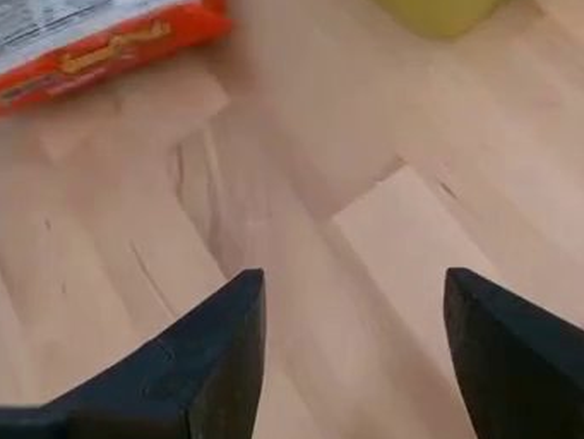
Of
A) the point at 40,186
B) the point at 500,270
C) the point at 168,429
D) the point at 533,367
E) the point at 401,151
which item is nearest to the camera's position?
the point at 168,429

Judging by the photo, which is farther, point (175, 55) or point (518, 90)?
point (175, 55)

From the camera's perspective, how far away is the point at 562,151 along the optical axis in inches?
8.74

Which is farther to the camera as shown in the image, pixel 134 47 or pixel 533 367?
pixel 134 47

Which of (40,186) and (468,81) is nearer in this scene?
(468,81)

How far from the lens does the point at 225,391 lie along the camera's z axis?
7.2 centimetres

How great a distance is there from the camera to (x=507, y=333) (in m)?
0.08

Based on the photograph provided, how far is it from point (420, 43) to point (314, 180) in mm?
82

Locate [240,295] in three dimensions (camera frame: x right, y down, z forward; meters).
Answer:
(-0.008, 0.012, 0.090)

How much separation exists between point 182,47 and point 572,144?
0.634ft

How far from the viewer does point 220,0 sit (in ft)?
0.89

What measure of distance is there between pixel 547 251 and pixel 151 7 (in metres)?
0.20

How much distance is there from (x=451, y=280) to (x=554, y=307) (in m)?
0.12

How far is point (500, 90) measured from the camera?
236 millimetres

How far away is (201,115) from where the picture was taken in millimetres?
271

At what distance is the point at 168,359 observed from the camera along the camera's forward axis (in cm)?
6.9

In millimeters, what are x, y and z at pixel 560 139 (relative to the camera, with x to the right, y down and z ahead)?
(111, -33, 224)

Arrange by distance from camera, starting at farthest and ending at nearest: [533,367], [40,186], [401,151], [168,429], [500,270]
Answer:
[40,186] > [401,151] > [500,270] > [533,367] > [168,429]

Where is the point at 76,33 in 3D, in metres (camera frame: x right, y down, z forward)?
(-0.099, -0.086, 0.254)

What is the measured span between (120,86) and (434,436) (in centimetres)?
22.2

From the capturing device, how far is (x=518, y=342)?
3.00 inches

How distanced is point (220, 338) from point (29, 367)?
21.3cm

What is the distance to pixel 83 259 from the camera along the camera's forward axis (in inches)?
10.35
